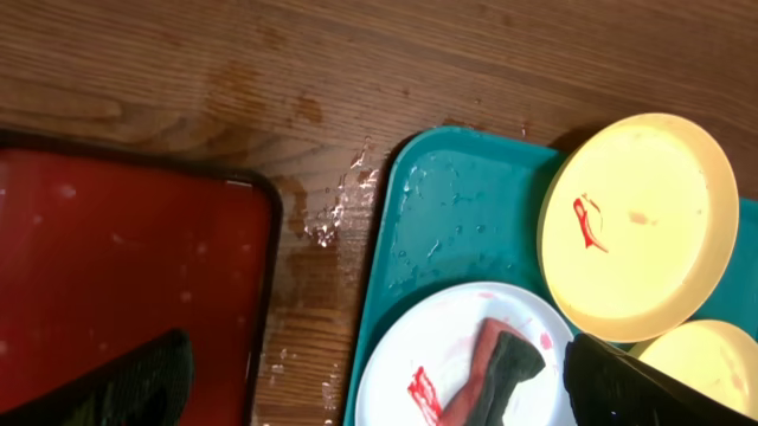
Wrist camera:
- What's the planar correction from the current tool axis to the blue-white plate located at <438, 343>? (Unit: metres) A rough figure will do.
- 0.05 metres to the right, then 0.15 metres down
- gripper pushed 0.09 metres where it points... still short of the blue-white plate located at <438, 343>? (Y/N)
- Y
